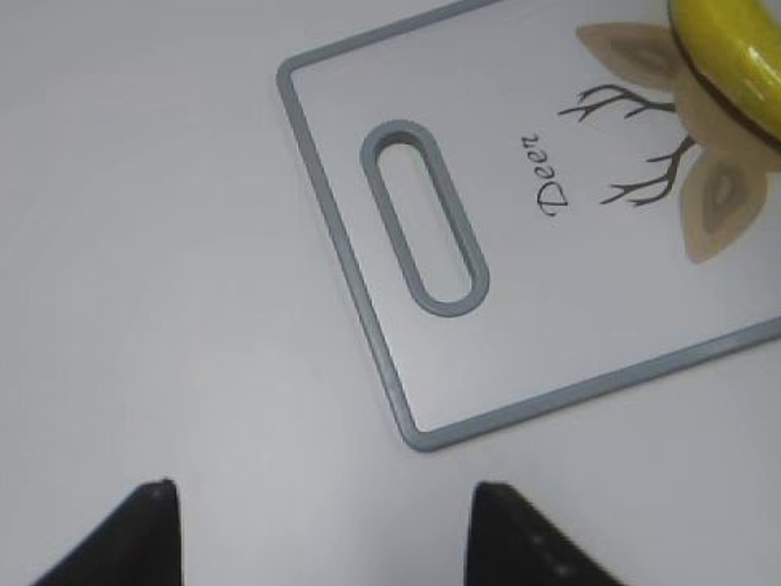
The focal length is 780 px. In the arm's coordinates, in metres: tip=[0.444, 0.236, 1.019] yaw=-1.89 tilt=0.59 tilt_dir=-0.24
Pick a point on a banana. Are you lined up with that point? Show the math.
Banana: pixel (740, 47)
Where the gripper would land: (339, 526)
Error right in the image ≈ 0.188 m
Error up in the image ≈ 0.223 m
Image right, in the arm's axes = (cos(yaw), sin(yaw)) = (cos(-1.89), sin(-1.89)) = (-0.314, -0.949)
Image up, in the arm's axes = (-sin(yaw), cos(yaw)) = (0.949, -0.314)
Move = error right * image right + error up * image up = 0.188 * (-0.314, -0.949) + 0.223 * (0.949, -0.314) = (0.153, -0.248) m
Target = tip + move = (0.444, 0.236) + (0.153, -0.248) = (0.597, -0.012) m
Length of the move = sqrt(0.153^2 + (-0.248)^2) = 0.291 m
Lined up (within 0.02 m)? 0.291 >= 0.02, so no
